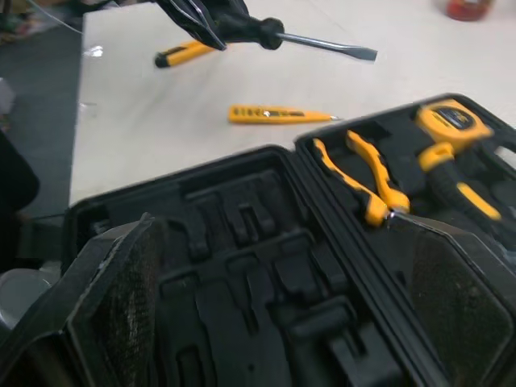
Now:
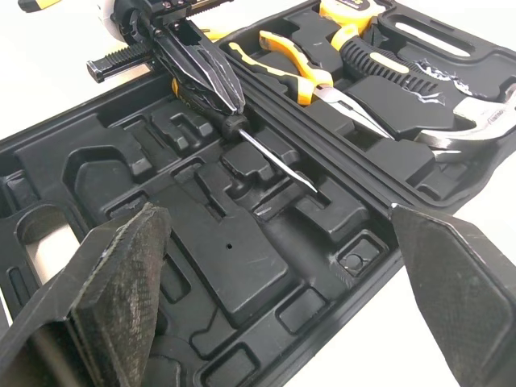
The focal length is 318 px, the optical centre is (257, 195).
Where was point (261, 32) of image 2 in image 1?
[349, 132]
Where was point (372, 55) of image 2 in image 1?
[458, 185]
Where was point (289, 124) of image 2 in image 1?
[347, 247]
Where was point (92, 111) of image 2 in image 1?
[176, 181]
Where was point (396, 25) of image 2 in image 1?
[500, 152]
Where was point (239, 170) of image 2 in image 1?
[284, 282]
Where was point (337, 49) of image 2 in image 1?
[423, 169]
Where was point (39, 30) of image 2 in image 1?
[162, 84]
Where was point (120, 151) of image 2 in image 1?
[186, 228]
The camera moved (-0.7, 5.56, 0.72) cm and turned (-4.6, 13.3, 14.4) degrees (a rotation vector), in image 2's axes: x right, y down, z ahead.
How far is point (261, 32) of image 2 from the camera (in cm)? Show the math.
In image 1: (349, 132)
Lens distortion: small
With the camera's turn undone = (349, 132) rotated by (4.6, -13.3, -14.4) degrees = (253, 96)
Shift in y = 96 - 32 = 64 px
Pixels from centre = 96 - 195 = -99 px
Depth = (focal length × move down - pixels from centre × move ahead) / shift = (318 × 5.56 - (-99) × 0.72) / 64 = (1768.08 - (-71.28)) / 64 = 1839.36 / 64 = 28.7 cm
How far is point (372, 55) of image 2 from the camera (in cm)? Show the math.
In image 1: (458, 185)
Lens distortion: small
With the camera's turn undone = (458, 185) rotated by (4.6, -13.3, -14.4) degrees = (358, 125)
Shift in y = 125 - 55 = 70 px
Pixels from centre = 125 - 195 = -70 px
Depth = (focal length × move down - pixels from centre × move ahead) / shift = (318 × 5.56 - (-70) × 0.72) / 70 = (1768.08 - (-50.4)) / 70 = 1818.48 / 70 = 26.0 cm
